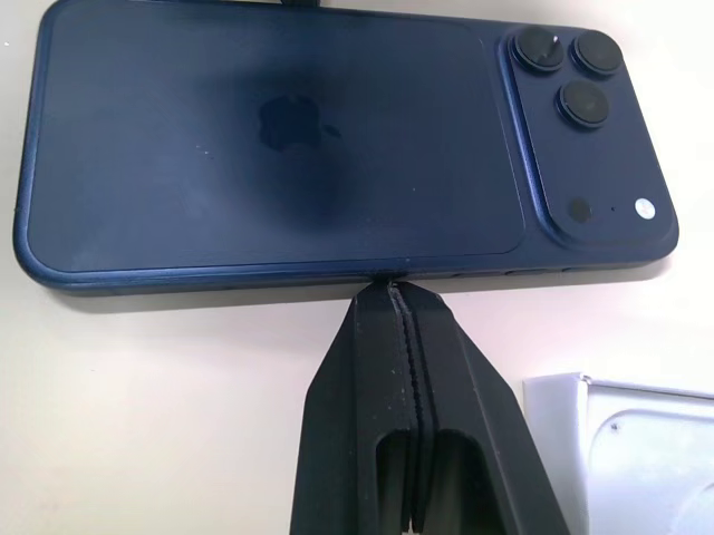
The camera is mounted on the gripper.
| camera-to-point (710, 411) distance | 92 millimetres. |
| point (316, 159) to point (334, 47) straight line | 32 millimetres. |
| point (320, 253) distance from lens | 91 millimetres. |
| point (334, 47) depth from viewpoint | 107 millimetres. |
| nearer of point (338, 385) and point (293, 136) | Point (338, 385). |
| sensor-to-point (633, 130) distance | 118 millimetres. |
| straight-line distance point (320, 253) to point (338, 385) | 33 millimetres. |
